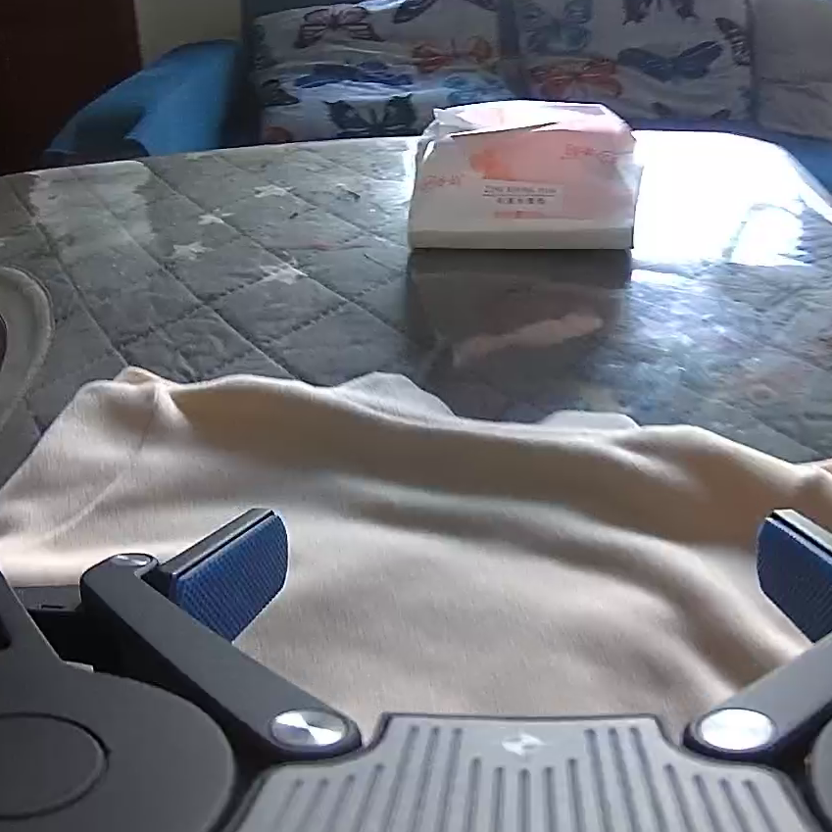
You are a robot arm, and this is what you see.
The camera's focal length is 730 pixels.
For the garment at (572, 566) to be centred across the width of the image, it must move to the left.
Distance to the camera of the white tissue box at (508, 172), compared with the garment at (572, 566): farther.
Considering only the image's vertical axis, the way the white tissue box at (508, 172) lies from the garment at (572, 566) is up.
